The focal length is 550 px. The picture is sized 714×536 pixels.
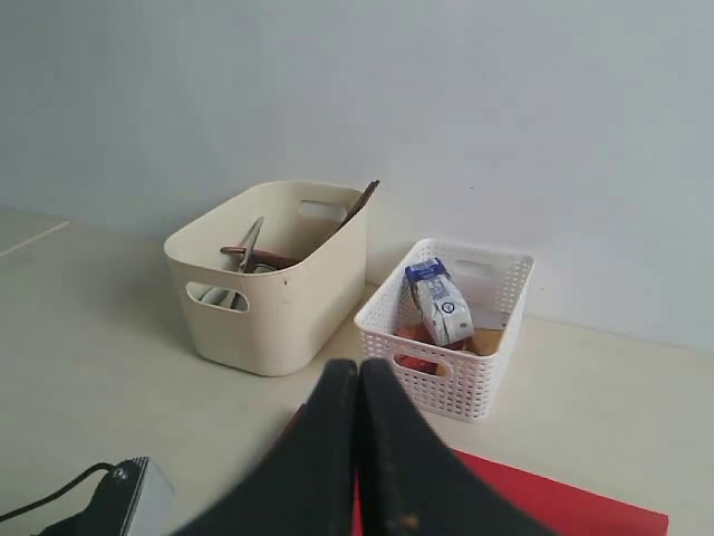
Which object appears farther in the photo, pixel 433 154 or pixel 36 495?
pixel 433 154

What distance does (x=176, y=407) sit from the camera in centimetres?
58.8

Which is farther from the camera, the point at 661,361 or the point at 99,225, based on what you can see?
the point at 99,225

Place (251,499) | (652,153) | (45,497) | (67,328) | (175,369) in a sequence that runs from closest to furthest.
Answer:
(251,499) → (45,497) → (652,153) → (175,369) → (67,328)

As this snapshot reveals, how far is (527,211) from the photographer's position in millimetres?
645

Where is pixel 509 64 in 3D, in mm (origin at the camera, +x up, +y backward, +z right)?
(189, -575, 161)

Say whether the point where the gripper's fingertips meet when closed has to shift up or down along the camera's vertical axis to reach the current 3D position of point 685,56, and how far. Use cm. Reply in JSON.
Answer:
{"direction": "up", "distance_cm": 20.4}

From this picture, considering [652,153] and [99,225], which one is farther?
[99,225]

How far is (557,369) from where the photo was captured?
0.61 meters

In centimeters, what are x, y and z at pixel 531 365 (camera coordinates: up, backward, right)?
(-13.4, -62.3, 20.0)

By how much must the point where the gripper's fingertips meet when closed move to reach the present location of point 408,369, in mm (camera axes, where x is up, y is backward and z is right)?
(-90, -429, 55)

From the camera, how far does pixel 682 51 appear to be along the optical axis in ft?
1.65

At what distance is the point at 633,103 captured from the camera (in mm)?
542

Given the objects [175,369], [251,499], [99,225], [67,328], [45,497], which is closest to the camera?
[251,499]

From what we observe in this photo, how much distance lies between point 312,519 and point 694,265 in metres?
0.64

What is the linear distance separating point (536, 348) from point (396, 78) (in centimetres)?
35.5

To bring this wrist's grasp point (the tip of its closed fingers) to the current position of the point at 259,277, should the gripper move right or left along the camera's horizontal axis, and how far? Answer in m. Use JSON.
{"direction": "left", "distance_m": 0.094}

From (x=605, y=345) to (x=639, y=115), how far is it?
26.6cm

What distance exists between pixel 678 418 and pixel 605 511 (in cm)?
16.3

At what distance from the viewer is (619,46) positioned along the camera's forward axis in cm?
52.4

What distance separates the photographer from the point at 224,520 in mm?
63

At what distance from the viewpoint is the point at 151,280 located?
2.729ft

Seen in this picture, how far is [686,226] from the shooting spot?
1.885 ft

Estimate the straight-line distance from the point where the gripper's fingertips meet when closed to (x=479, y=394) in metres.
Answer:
0.44

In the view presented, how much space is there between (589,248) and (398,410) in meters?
0.60

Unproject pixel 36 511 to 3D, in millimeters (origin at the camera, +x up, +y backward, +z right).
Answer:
(-230, -480, -276)

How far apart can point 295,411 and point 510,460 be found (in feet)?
0.71
